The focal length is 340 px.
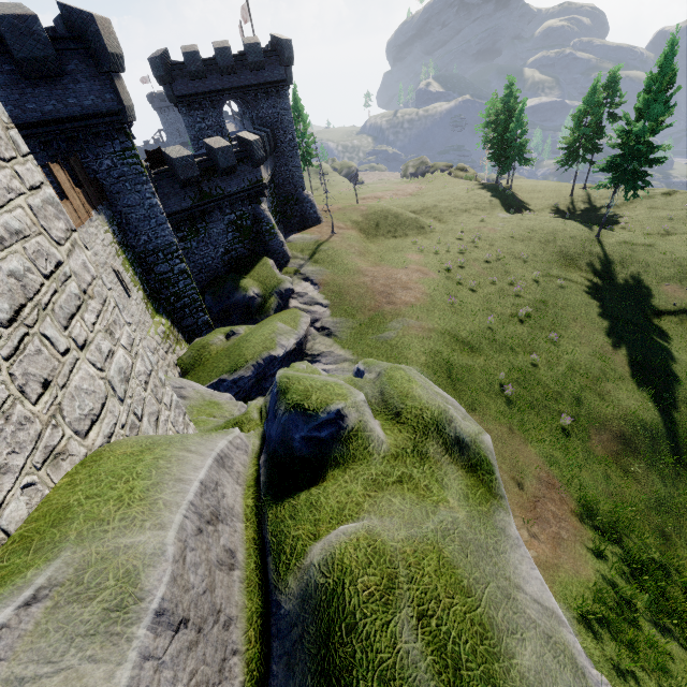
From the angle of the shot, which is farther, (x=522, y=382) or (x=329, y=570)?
(x=522, y=382)

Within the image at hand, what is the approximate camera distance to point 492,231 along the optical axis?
35969mm

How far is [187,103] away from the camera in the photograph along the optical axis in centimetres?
3000

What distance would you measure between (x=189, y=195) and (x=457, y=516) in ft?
86.6

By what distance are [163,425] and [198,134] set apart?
34.9m

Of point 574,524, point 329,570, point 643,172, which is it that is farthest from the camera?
point 643,172

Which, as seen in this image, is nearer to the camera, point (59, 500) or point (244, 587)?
point (59, 500)

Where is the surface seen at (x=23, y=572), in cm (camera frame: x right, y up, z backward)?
(-195, -140, -209)

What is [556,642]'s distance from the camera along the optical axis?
121 inches

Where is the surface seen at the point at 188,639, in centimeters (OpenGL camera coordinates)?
(-111, -212, -246)

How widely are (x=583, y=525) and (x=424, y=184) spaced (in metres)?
59.7

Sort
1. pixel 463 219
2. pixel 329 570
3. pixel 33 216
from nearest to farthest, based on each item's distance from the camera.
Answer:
pixel 329 570 < pixel 33 216 < pixel 463 219

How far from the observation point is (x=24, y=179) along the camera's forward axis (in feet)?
12.4

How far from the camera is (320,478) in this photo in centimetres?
387

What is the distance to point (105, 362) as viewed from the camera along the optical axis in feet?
14.3

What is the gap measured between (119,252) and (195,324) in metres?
6.75

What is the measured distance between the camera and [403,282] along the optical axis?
85.8 ft

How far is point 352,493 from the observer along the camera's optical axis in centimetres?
362

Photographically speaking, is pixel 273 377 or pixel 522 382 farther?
pixel 522 382

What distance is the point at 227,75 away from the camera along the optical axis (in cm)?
2964

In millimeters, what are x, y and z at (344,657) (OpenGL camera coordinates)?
(3, -2001, -2189)

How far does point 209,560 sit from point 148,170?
79.8ft

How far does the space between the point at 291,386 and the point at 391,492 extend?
6.00 ft
